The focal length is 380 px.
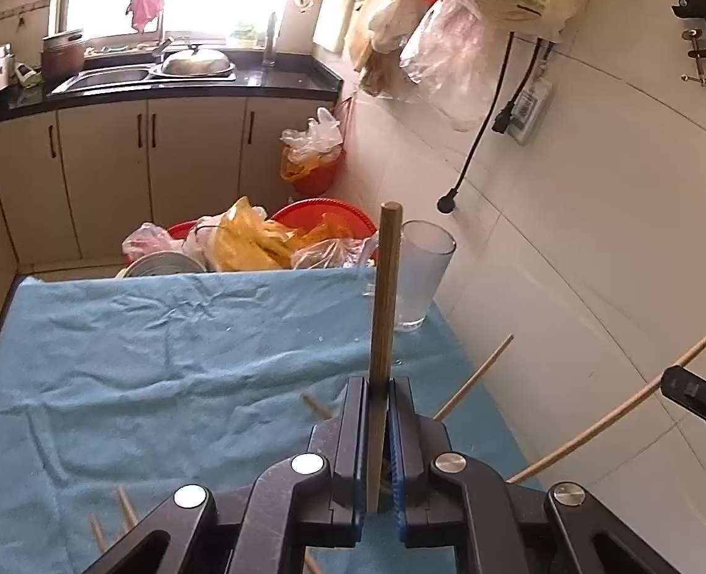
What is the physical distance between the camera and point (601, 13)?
1.154 feet

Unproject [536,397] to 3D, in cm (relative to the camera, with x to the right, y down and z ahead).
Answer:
(30.6, 18.8, 57.1)

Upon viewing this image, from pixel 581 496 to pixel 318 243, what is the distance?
0.922 meters

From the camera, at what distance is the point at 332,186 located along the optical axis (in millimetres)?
1401

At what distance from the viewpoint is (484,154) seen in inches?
25.48

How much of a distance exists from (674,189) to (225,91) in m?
1.321

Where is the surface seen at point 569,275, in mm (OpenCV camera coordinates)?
(319, -18, 501)

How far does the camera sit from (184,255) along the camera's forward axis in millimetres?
849

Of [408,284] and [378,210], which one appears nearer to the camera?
[408,284]

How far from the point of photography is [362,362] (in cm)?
51.0

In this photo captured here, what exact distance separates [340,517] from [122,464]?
38.6 centimetres

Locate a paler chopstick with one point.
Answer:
(618, 410)

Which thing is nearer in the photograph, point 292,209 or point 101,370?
point 101,370

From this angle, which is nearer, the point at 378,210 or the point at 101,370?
the point at 101,370

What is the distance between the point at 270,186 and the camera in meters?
1.496

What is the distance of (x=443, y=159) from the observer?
0.767 meters

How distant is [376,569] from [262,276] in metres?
0.446

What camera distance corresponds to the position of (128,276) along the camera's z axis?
792 mm

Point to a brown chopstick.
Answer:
(385,304)
